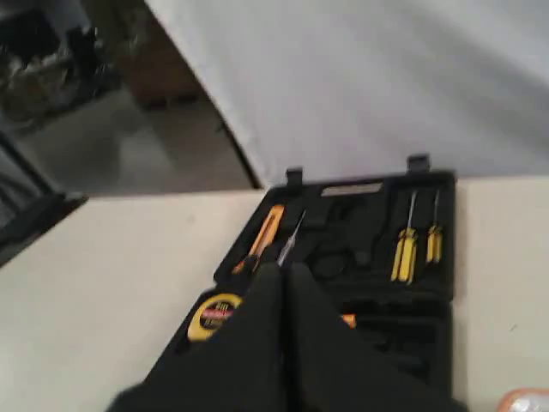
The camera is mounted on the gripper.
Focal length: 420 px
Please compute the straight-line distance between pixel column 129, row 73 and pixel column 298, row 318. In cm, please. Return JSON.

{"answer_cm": 416.8}

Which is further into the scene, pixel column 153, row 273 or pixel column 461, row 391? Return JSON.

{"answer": "pixel column 153, row 273"}

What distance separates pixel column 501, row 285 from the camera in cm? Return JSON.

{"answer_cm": 41.4}

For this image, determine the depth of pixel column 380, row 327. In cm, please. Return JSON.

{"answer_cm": 39.2}

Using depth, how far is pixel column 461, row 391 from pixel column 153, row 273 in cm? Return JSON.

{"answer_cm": 43.5}

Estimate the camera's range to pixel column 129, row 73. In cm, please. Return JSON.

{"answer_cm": 388.8}

